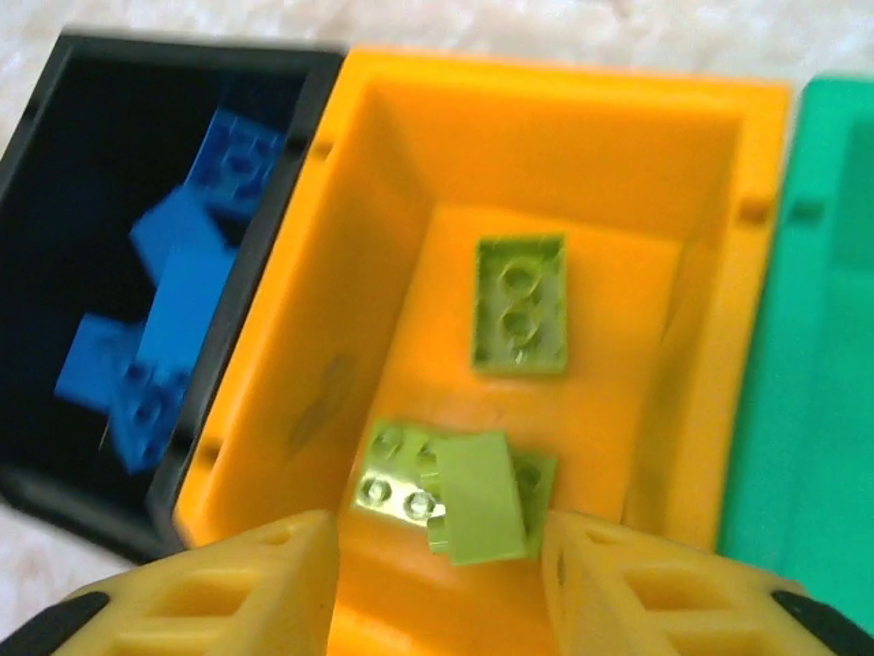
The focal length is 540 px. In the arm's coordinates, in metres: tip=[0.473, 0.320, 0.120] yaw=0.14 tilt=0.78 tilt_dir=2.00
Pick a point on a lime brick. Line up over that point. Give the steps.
Lime brick: at (475, 499)
Where the gripper would land: (504, 519)
Error right in the image ≈ -0.008 m
Error up in the image ≈ 0.006 m
Image right, in the arm's axes = (cos(yaw), sin(yaw)) = (cos(0.14), sin(0.14)) = (0.990, 0.140)
Image up, in the arm's axes = (-sin(yaw), cos(yaw)) = (-0.140, 0.990)
Move = error right * image right + error up * image up = -0.008 * (0.990, 0.140) + 0.006 * (-0.140, 0.990) = (-0.009, 0.005) m
Goal = tip + move = (0.473, 0.320) + (-0.009, 0.005) = (0.464, 0.325) m
Distance to move = sqrt((-0.009)^2 + 0.005^2) = 0.010 m
Lined up before moving (within 0.02 m)? 0.010 < 0.02, so yes
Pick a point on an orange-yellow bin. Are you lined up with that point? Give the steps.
Orange-yellow bin: at (546, 110)
Where the gripper would land: (504, 519)
Error right in the image ≈ 0.023 m
Error up in the image ≈ 0.111 m
Image right, in the arm's axes = (cos(yaw), sin(yaw)) = (cos(0.14), sin(0.14)) = (0.990, 0.140)
Image up, in the arm's axes = (-sin(yaw), cos(yaw)) = (-0.140, 0.990)
Move = error right * image right + error up * image up = 0.023 * (0.990, 0.140) + 0.111 * (-0.140, 0.990) = (0.007, 0.113) m
Goal = tip + move = (0.473, 0.320) + (0.007, 0.113) = (0.480, 0.433) m
Distance to move = sqrt(0.007^2 + 0.113^2) = 0.113 m
Lined up (within 0.02 m)? 0.113 >= 0.02, so no
